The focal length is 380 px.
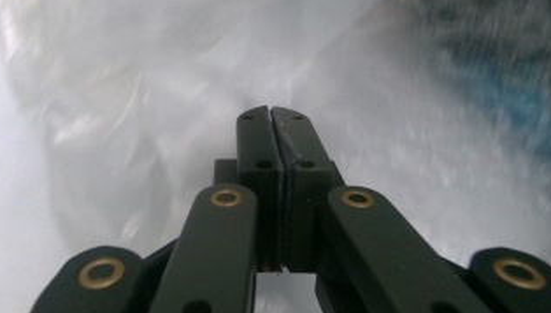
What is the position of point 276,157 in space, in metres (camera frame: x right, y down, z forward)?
(0.000, 0.000, 0.089)

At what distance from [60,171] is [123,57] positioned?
43 mm

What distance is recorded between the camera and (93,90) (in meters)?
0.119

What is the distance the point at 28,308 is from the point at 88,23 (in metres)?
0.092

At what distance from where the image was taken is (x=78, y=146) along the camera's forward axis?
4.42 inches

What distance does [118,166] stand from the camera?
0.111 meters

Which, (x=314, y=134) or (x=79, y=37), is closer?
(x=314, y=134)

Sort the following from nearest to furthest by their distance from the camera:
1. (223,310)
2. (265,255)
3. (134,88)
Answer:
(223,310) < (265,255) < (134,88)

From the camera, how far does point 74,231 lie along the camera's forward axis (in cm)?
10.4

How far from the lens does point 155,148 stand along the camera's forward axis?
102 millimetres

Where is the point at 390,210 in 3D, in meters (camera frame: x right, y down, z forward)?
(0.022, 0.010, 0.075)

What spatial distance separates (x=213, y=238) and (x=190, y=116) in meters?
0.053

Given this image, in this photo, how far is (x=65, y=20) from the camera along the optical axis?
125mm

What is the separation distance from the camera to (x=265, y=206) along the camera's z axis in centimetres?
8.4

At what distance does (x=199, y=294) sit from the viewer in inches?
2.07

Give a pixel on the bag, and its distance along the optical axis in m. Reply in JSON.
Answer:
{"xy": [162, 53], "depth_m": 0.126}

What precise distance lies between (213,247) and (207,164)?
0.044m

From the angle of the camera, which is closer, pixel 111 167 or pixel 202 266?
pixel 202 266
